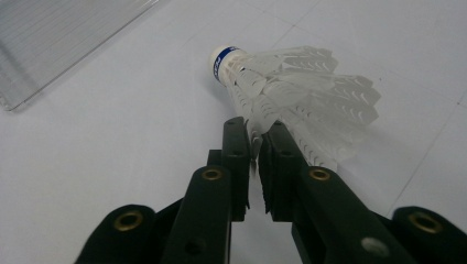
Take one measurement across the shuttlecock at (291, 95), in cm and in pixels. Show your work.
True size ≈ 10.2 cm
Edge pixels: (210, 60), (367, 128)
Size in pixels = √((367 − 210)² + (128 − 60)²) = 171 px
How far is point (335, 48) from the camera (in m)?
0.175
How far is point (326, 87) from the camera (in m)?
0.122
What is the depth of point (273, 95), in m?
0.113
